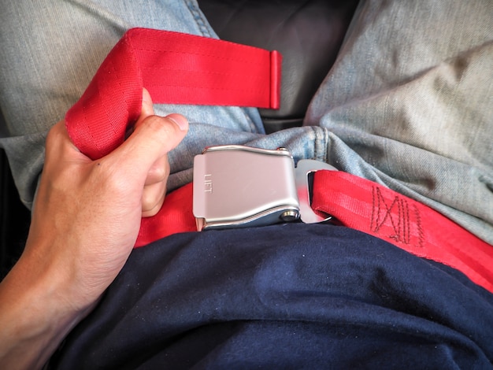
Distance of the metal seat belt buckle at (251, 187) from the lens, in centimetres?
34.5 centimetres
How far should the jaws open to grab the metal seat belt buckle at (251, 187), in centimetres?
5.5 centimetres
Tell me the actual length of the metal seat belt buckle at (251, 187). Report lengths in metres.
0.100 metres
